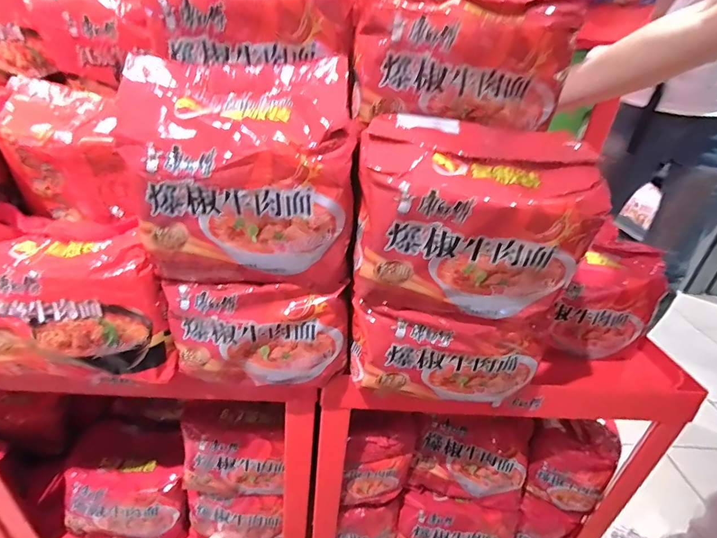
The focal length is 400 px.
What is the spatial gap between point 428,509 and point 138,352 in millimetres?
528

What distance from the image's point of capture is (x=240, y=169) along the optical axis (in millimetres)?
326

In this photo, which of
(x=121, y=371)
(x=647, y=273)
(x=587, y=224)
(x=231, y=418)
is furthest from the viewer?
(x=231, y=418)

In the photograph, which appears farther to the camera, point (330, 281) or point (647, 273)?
point (647, 273)

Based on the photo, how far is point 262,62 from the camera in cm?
37.7

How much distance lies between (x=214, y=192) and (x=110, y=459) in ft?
1.99

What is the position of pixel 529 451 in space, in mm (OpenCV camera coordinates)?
(275, 295, 637)

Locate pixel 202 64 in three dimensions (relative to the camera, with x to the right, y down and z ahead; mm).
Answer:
(-149, -194, 378)

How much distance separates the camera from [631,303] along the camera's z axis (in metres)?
0.53

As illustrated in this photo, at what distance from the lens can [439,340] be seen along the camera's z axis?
0.40 meters

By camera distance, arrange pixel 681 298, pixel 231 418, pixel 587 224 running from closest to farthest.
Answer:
pixel 587 224 < pixel 231 418 < pixel 681 298

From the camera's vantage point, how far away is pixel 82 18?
0.46 metres

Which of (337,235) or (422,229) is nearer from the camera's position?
(422,229)

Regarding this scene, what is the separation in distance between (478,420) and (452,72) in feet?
1.62

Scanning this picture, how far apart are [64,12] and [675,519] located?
138.5 centimetres

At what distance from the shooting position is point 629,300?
0.53 meters

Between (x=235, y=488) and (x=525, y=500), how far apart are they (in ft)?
1.57

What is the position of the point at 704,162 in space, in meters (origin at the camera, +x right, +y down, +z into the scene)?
(0.859, -0.265, 1.020)

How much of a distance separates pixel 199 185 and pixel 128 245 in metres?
0.12

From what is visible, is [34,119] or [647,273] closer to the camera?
[34,119]

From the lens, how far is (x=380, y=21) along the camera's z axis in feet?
1.16

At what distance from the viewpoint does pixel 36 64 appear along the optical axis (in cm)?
52.3

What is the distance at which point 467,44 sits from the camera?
1.145ft
